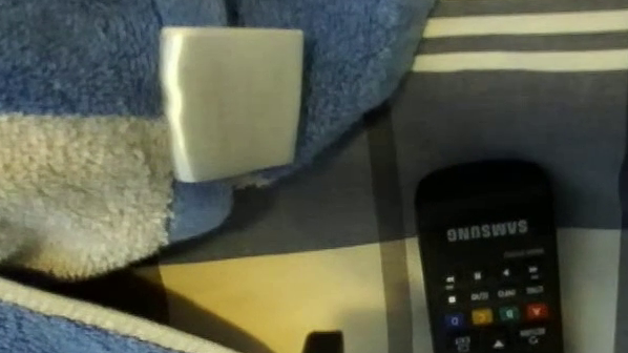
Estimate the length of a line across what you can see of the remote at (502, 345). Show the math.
Actual size ≈ 4.2 cm
Opposite edges: (434, 350), (563, 342)
Size in the image = √((563 − 434)² + (350 − 342)²) = 129 px
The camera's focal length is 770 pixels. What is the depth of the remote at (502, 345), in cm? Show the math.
Distance from the camera = focal length × actual size ÷ size in the image = 770 × 4.2 ÷ 129 = 25.1 cm
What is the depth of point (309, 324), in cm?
26.7
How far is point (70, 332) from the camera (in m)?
0.219
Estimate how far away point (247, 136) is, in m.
0.191
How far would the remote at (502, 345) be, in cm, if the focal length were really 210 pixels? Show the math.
Distance from the camera = focal length × actual size ÷ size in the image = 210 × 4.2 ÷ 129 = 6.8 cm
